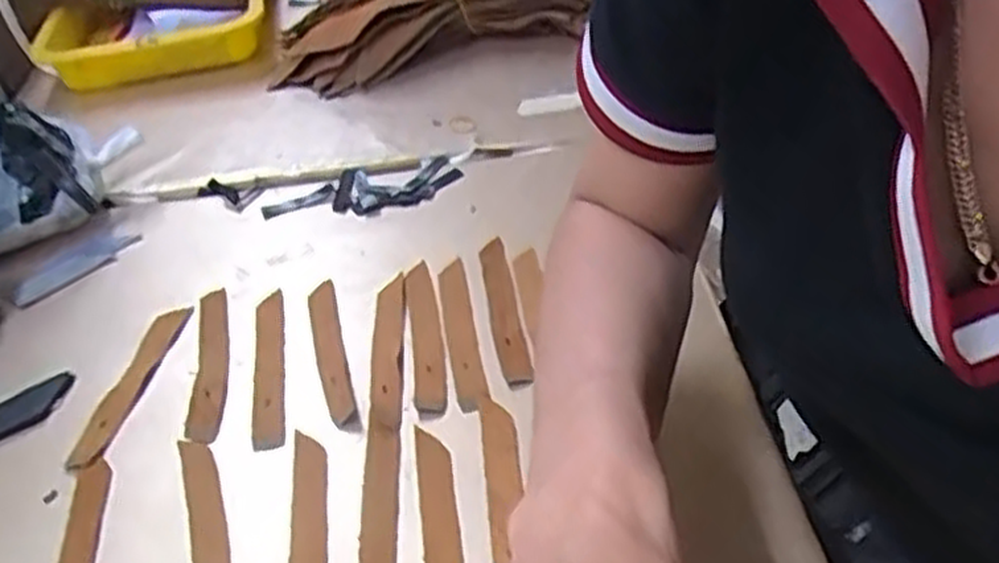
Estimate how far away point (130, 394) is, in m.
0.508
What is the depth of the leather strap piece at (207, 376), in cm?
52.0
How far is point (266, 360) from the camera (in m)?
0.511
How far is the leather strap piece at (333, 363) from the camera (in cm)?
51.6
